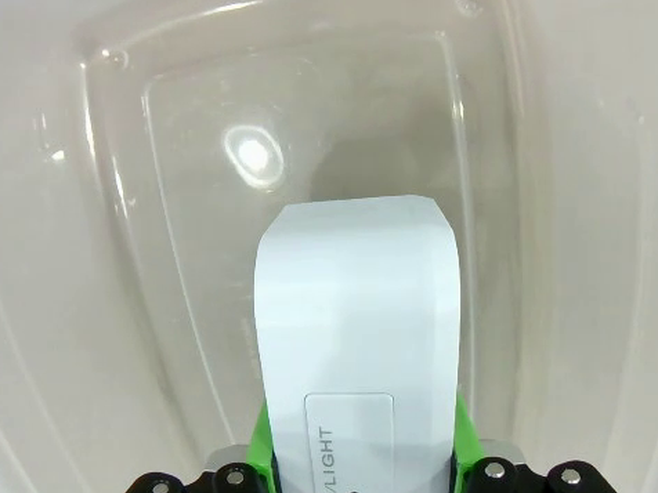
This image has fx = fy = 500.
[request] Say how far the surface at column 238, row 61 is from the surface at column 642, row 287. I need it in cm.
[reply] 15.3 cm
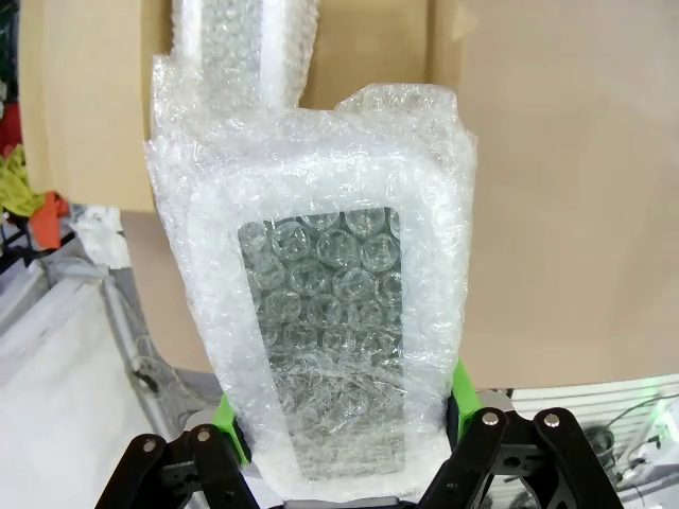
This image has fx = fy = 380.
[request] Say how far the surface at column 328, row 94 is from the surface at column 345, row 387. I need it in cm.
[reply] 23.2 cm
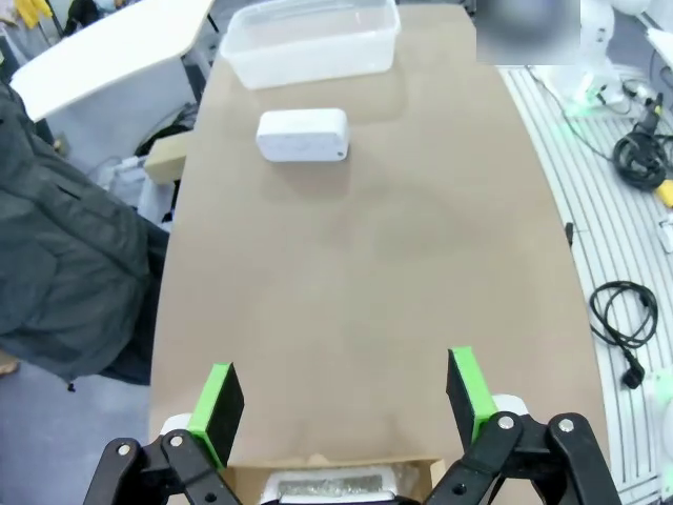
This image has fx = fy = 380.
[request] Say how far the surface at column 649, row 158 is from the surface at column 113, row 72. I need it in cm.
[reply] 139.4 cm
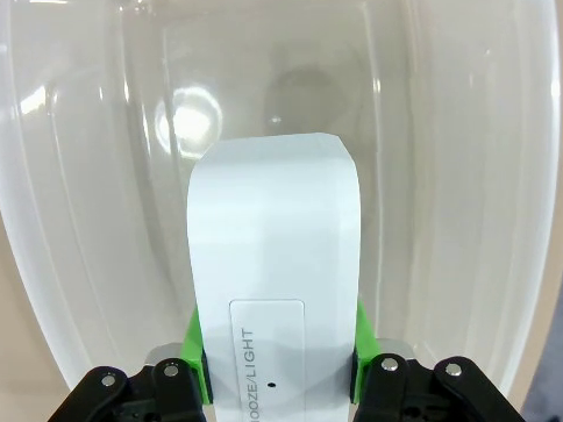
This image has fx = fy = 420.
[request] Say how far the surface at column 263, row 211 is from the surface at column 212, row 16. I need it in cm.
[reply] 15.3 cm
